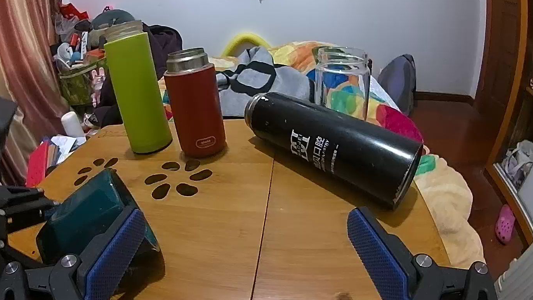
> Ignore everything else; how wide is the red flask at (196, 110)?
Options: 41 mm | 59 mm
59 mm
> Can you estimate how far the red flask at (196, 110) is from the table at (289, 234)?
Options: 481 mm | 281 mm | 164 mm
164 mm
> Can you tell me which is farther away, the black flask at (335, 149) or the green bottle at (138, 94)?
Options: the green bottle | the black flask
the green bottle
